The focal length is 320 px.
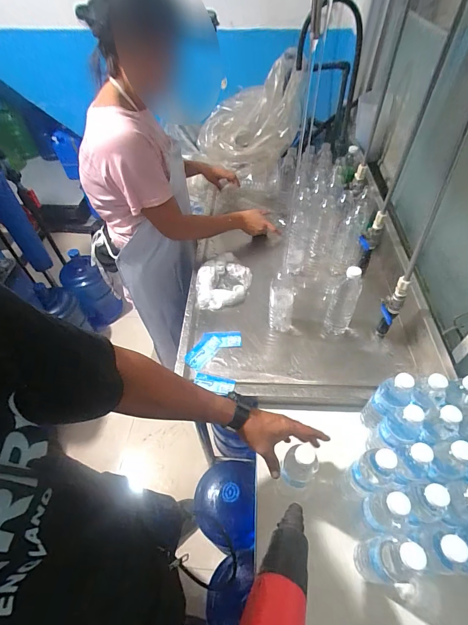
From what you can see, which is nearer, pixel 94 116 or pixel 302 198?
pixel 94 116

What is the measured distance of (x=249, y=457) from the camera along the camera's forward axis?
1382 mm

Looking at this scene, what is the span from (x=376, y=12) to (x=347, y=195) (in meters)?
0.907

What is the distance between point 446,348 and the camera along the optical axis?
2.511 feet

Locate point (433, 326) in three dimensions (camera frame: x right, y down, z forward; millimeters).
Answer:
(486, 35, 790)

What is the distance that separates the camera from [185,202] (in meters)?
1.020

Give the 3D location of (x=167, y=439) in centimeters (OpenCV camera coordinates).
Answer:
(-33.2, 63.7, 162.8)

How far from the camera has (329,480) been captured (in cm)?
70.4

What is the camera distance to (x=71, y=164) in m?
2.462

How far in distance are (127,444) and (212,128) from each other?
64.05 inches

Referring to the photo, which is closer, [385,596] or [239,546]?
[385,596]

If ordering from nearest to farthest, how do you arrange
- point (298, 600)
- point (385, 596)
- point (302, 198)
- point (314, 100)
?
point (298, 600)
point (385, 596)
point (302, 198)
point (314, 100)

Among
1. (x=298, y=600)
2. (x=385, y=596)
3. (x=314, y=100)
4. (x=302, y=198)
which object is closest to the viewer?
(x=298, y=600)

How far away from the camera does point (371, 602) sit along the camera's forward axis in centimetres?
57.7

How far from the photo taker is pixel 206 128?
158.0cm

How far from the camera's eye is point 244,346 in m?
0.898

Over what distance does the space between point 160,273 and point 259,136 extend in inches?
26.74

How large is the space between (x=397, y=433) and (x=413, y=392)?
0.085 m

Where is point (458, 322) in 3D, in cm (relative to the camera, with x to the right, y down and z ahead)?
(52.3, 2.2, 75.5)

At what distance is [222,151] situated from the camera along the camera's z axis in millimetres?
1371

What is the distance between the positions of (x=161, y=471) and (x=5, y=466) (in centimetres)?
144.9

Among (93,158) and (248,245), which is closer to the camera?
(93,158)

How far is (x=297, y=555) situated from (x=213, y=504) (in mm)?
774
